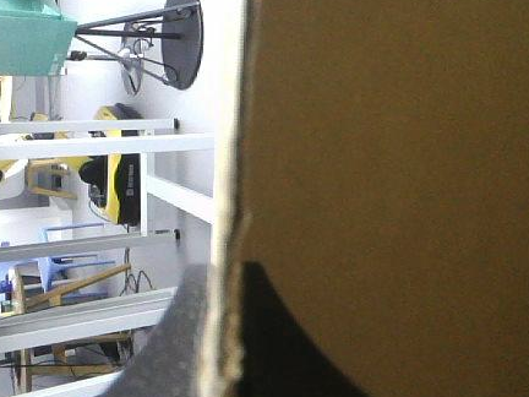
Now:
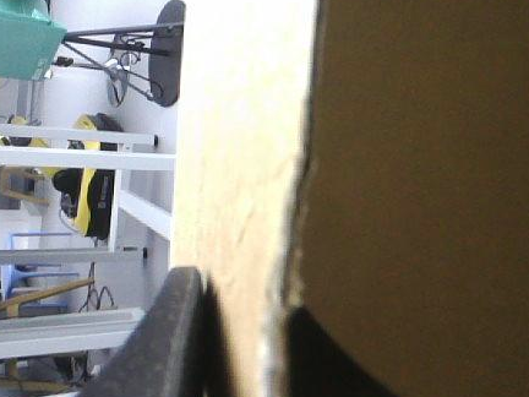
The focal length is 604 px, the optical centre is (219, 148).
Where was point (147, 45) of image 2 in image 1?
[158, 30]
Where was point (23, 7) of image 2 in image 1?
[33, 5]
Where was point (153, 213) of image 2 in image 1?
[181, 194]
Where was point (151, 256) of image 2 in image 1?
[183, 237]
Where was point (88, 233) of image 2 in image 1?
[119, 221]
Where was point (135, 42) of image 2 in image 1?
[146, 28]
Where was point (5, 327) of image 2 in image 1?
[50, 315]
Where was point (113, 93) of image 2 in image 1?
[129, 82]
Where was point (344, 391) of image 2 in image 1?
on the gripper
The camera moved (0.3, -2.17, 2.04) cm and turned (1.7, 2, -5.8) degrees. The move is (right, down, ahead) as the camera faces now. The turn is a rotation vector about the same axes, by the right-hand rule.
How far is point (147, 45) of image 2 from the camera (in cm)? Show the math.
In image 1: (158, 30)
Lens distortion: small
Corrected for the turn = (158, 30) rotated by (-1.7, -2, 5.8) degrees = (148, 41)
Disparity in y = 41 - 45 = -4 px, too small to triangulate
Depth by eye: about 286.0 cm
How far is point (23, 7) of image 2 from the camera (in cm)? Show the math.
In image 1: (33, 5)
Lens distortion: small
Corrected for the turn = (33, 5) rotated by (-1.7, -2, 5.8) degrees = (26, 3)
Disparity in y = 3 - 7 = -4 px, too small to triangulate
Depth by eye: about 237.2 cm
